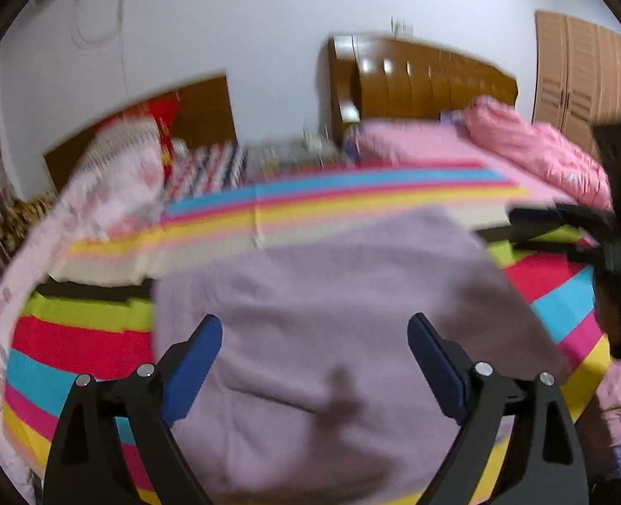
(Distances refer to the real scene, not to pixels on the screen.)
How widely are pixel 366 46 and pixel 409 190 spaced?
126.7cm

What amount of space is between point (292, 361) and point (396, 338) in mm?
71

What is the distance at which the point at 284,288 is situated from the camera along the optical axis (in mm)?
186

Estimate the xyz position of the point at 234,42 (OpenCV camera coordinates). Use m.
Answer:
(-0.428, -1.159, 0.996)

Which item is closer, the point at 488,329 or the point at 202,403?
the point at 202,403

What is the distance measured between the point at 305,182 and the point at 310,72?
118.5 cm

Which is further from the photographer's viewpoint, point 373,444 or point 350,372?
point 350,372

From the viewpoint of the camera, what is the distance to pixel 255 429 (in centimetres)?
11.6

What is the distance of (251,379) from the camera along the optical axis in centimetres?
14.0

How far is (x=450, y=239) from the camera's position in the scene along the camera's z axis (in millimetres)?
244

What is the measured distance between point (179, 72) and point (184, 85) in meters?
0.087

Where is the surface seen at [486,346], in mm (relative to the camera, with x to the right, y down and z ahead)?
(129, 69, 145)

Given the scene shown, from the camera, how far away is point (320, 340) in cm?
15.7

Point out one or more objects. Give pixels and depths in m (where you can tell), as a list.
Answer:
- wardrobe (583, 70)
- wooden headboard (423, 82): 1.205 m
- lilac pants (337, 291): 0.185 m
- striped bedspread (358, 193): 0.421 m
- pink duvet (534, 152)

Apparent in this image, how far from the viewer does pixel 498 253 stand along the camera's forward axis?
0.278 meters

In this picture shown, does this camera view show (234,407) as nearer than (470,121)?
Yes

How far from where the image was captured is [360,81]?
3.812ft

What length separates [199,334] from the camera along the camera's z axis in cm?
9.0
